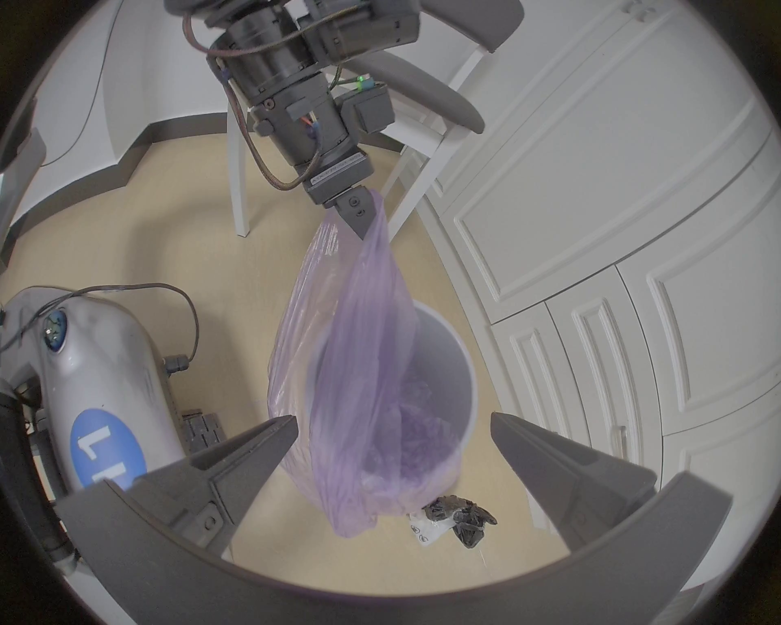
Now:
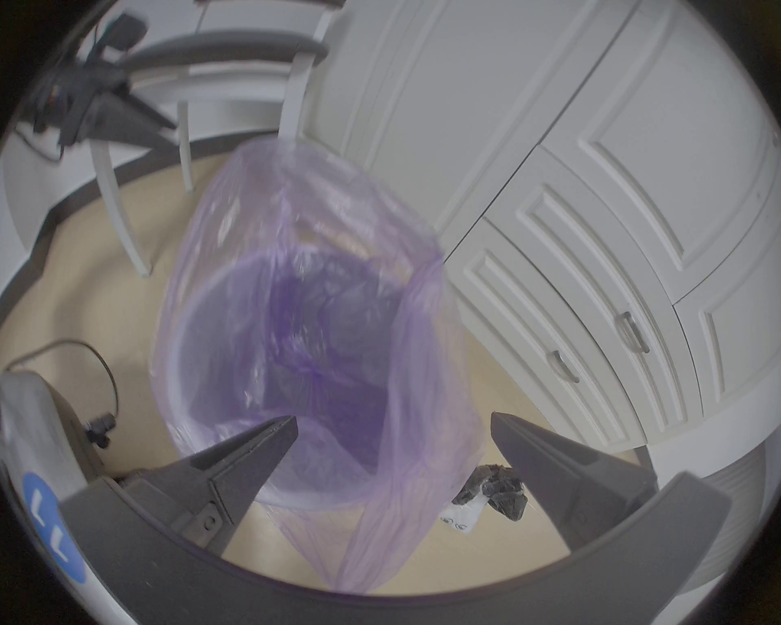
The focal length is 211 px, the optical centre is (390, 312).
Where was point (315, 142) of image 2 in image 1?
[421, 166]
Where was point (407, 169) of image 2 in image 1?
[497, 232]
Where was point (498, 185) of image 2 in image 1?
[567, 282]
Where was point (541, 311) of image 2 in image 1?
[558, 396]
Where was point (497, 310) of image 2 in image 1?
[523, 379]
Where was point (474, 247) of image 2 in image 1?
[527, 322]
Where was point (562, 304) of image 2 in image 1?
[577, 398]
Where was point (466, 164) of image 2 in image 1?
[548, 253]
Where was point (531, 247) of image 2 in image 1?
[571, 343]
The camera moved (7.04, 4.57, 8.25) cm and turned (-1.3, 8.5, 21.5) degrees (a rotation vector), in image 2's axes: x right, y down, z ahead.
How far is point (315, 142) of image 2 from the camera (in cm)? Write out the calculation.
Same point in image 1: (421, 166)
Lens distortion: too large to triangulate
Depth by eye ~ 60.3 cm
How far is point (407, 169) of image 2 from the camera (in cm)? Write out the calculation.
Same point in image 1: (497, 232)
Lens distortion: too large to triangulate
Depth by eye ~ 46.2 cm
